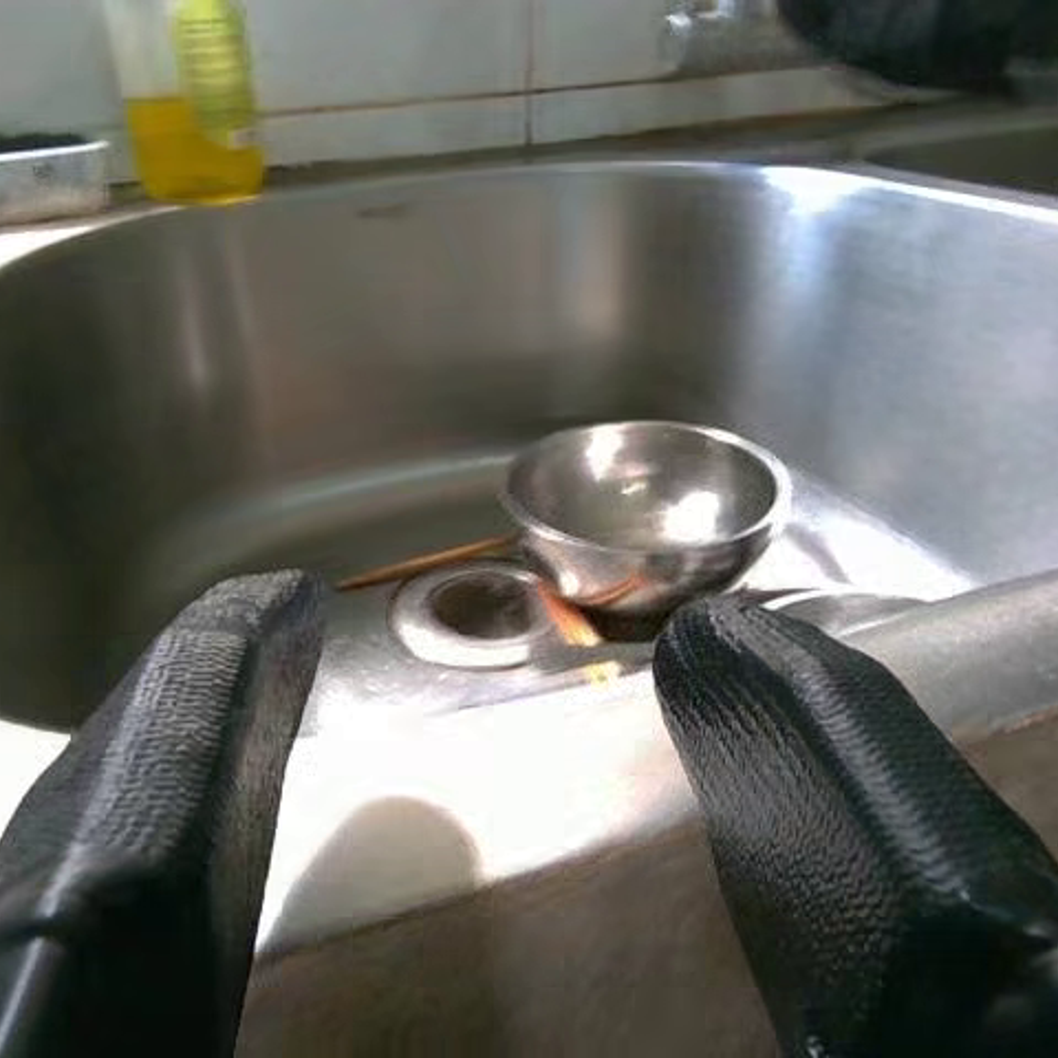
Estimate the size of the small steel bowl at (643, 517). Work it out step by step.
True size ≈ 13.8 cm
Endpoints: (512, 517), (785, 517)
Apparent size = 785 - 512 = 273 px
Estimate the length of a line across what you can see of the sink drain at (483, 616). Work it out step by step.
True size ≈ 8.8 cm
Endpoints: (391, 616), (545, 616)
Apparent size = 545 - 391 = 154 px
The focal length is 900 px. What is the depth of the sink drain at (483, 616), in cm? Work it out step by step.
Distance from the camera = focal length × true size / apparent size = 900 × 8.8 / 154 = 51.4 cm
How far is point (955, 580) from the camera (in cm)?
44.9
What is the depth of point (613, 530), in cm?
51.5
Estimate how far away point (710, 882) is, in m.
0.095
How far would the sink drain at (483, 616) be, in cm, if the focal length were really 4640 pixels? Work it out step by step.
Distance from the camera = focal length × true size / apparent size = 4640 × 8.8 / 154 = 265.1 cm
